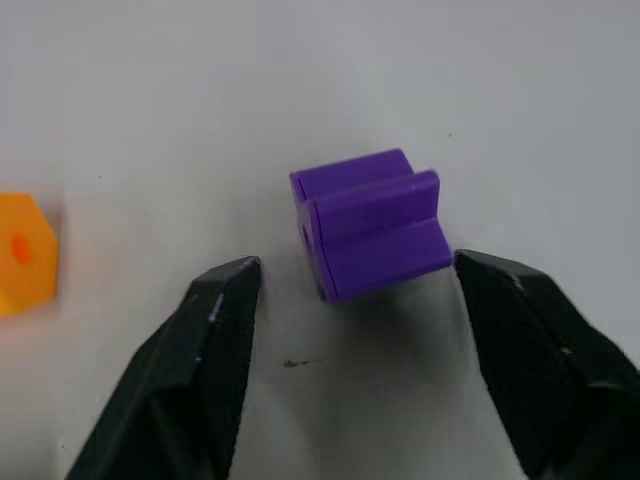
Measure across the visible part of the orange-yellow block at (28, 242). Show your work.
True span ~ 2.9 cm
Edge pixels: (28, 194), (28, 307)
Apparent span = 307 - 194 = 113 px
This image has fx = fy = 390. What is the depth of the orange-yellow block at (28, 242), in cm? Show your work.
Depth = focal length * true span / apparent span = 390 * 2.9 / 113 = 10.0 cm
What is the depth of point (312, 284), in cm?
10.6
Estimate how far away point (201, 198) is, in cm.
11.6
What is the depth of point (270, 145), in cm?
12.6
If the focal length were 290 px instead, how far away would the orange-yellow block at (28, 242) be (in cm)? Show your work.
Depth = focal length * true span / apparent span = 290 * 2.9 / 113 = 7.4 cm
